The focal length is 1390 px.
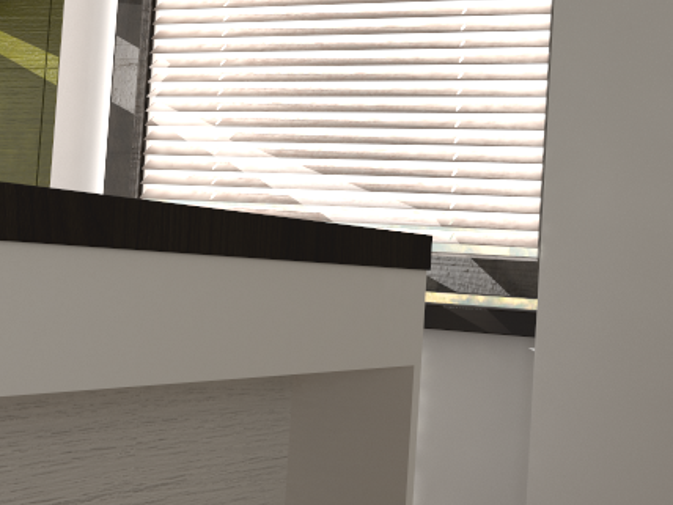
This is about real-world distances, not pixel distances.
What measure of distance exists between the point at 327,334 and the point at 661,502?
894 mm

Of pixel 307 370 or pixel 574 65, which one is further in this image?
pixel 574 65

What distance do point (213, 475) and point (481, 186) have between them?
1174mm

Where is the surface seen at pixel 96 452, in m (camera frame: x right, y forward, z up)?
(-0.30, 1.76, -0.25)

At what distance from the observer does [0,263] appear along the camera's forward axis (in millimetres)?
1283

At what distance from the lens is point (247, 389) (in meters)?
2.06

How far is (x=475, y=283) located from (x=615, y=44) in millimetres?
636

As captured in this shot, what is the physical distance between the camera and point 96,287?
1408 millimetres

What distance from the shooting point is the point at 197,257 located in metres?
1.56

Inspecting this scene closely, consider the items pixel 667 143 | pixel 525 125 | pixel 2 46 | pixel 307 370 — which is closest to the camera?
pixel 307 370

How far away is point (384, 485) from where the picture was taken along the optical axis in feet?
6.87

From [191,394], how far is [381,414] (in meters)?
0.32

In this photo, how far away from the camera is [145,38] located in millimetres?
3352

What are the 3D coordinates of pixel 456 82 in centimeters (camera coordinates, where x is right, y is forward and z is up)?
(112, 1288, 158)

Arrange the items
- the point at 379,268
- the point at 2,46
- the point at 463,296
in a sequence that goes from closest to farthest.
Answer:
the point at 379,268
the point at 2,46
the point at 463,296

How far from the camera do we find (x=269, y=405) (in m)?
2.12

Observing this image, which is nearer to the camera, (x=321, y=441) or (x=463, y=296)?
(x=321, y=441)

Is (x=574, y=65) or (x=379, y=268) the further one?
(x=574, y=65)

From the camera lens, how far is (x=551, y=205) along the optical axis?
8.38ft

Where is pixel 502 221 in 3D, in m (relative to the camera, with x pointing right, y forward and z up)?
(0.35, 2.93, 0.07)

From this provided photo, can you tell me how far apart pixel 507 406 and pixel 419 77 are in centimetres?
77

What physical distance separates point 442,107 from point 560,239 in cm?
57

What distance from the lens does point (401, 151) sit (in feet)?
10.0
